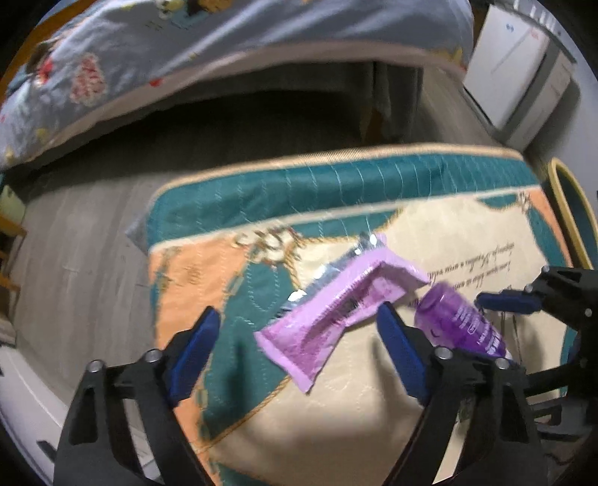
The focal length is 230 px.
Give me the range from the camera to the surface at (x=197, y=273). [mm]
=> 159 mm.
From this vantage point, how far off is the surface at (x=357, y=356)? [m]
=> 0.138 m.
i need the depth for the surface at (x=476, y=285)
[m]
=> 0.155 m.
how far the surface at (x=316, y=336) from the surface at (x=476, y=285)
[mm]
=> 148 mm.
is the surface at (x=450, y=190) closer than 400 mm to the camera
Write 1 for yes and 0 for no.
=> 1
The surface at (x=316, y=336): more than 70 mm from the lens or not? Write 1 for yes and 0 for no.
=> 1
